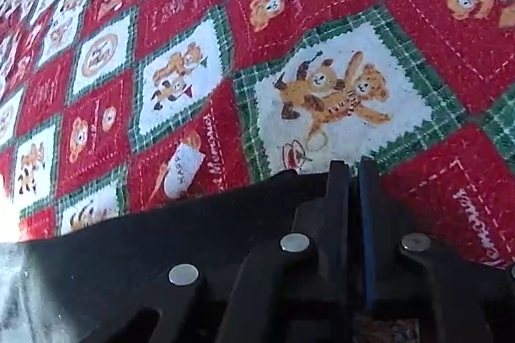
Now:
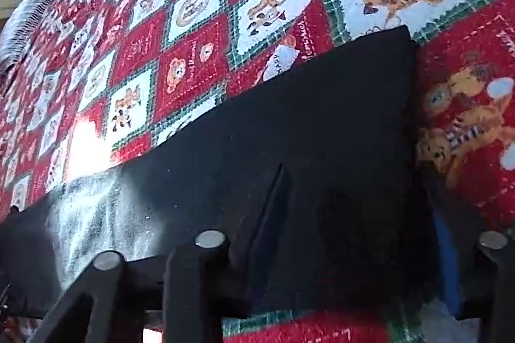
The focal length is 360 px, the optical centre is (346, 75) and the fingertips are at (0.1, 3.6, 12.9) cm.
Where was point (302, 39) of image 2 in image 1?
[208, 139]
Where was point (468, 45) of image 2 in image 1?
[416, 204]
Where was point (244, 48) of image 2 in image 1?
[146, 127]
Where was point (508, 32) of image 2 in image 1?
[469, 192]
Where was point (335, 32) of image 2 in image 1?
[246, 138]
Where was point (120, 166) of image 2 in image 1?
[27, 244]
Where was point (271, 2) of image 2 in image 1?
[178, 68]
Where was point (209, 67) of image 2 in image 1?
[110, 142]
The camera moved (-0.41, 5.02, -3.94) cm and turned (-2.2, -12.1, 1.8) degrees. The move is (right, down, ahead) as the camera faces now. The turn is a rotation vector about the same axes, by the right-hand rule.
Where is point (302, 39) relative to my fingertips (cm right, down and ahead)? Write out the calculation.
Same point in image 1: (208, 139)
Lens distortion: small
With the camera's turn undone = (208, 139) rotated by (2.2, 12.1, -1.8) degrees = (292, 125)
Shift in y = 125 - 39 = 86 px
Pixels from centre = 125 - 75 = 50 px
Depth = (focal length · move down - pixels from centre · move ahead) / shift = (360 · 5.02 - 50 · (-3.94)) / 86 = (1807.2 - (-197)) / 86 = 2004.2 / 86 = 23.3 cm
Right of the camera = (x - centre x) · depth / focal length = (302 - 346) · 23.3 / 360 = -2.8 cm
Down from the camera = (y - centre y) · depth / focal length = (39 - 75) · 23.3 / 360 = -2.3 cm
Offset = (right, down, depth) - fingertips = (-2.8, -2.3, 23.3) - (0.1, 3.6, 12.9) = (-2.9, -5.9, 10.4) cm
Would closing now pinch that exact spot? no
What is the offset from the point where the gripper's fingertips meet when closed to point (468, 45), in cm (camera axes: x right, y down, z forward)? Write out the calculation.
Same point in image 1: (416, 204)
Lens distortion: small
With the camera's turn undone = (416, 204) rotated by (2.2, 12.1, -1.8) degrees = (502, 193)
Shift in y = 193 - 45 = 148 px
Pixels from centre = 193 - 75 = 118 px
Depth = (focal length · move down - pixels from centre · move ahead) / shift = (360 · 5.02 - 118 · (-3.94)) / 148 = (1807.2 - (-464.92)) / 148 = 2272.12 / 148 = 15.4 cm
Right of the camera ≈ 5.4 cm
Down from the camera ≈ -1.3 cm
Offset = (right, down, depth) - fingertips = (5.4, -1.3, 15.4) - (0.1, 3.6, 12.9) = (5.3, -4.9, 2.5) cm
Would closing now pinch that exact spot? no
